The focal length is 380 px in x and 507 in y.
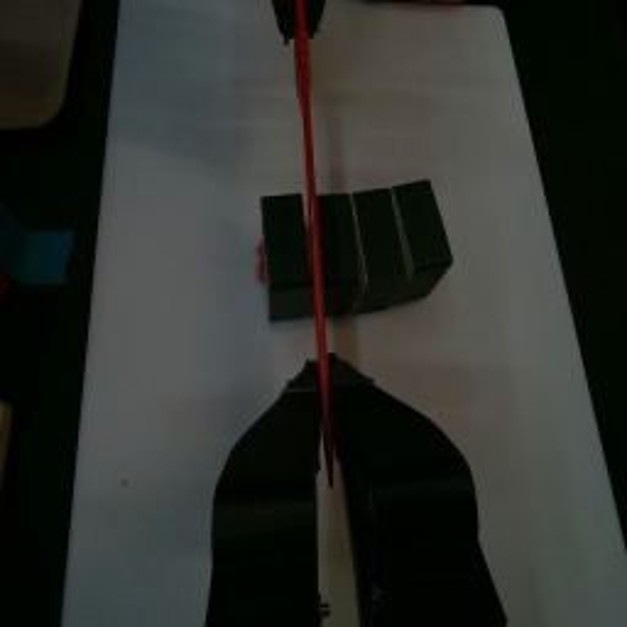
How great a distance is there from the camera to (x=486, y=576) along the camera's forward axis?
0.068 m

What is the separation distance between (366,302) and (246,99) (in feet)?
0.403

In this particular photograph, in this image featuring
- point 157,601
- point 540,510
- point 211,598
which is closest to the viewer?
point 211,598

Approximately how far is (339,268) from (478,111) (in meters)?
0.145

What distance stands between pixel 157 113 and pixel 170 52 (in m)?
0.036

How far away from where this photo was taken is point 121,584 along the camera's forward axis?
16.5 cm

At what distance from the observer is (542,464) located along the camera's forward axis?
0.192 metres

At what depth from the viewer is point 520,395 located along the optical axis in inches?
7.87

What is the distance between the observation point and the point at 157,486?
6.92 inches

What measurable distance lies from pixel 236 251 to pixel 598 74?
264 mm

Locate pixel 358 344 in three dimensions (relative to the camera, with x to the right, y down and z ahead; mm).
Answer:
(24, 10, 200)

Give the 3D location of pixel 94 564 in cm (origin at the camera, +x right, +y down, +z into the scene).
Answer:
(-9.8, 8.2, 16.6)

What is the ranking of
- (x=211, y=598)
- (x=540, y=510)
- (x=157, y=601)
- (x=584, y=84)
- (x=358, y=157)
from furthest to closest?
1. (x=584, y=84)
2. (x=358, y=157)
3. (x=540, y=510)
4. (x=157, y=601)
5. (x=211, y=598)

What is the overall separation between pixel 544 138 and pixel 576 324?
0.311ft

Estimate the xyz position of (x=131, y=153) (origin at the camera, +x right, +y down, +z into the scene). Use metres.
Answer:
(-0.105, -0.072, 0.216)

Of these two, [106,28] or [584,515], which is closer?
[584,515]

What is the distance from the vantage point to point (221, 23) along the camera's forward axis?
243 millimetres

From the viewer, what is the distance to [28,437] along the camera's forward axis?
0.584 feet

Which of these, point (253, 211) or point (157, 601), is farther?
point (253, 211)

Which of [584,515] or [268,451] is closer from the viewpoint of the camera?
[268,451]

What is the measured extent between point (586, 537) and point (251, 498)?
7.64 inches

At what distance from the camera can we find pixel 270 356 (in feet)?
0.638

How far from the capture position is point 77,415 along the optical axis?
0.596 feet
